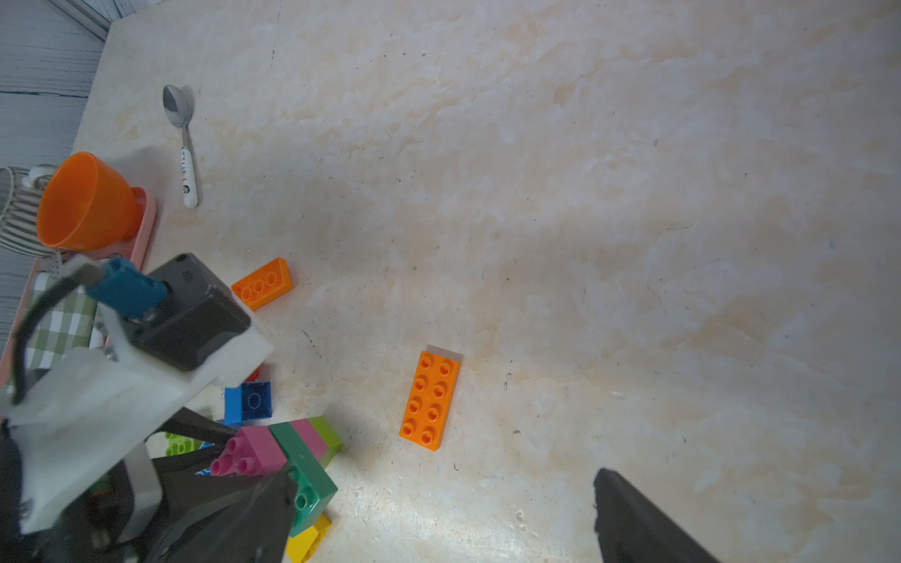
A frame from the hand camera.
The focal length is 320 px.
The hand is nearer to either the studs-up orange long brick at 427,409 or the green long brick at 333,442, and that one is the studs-up orange long brick.
